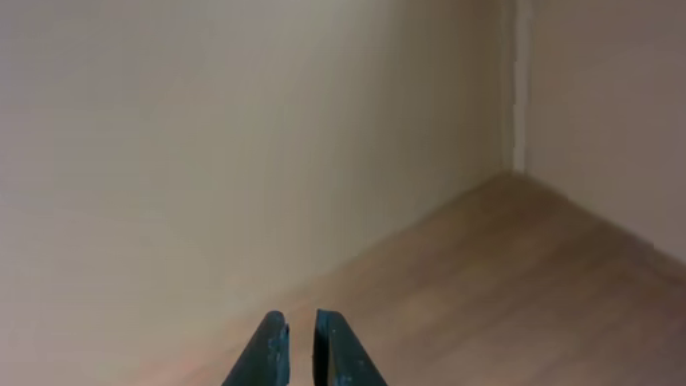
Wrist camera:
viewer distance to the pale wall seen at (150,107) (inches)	21.0
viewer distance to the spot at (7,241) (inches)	20.4
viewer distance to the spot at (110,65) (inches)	19.4
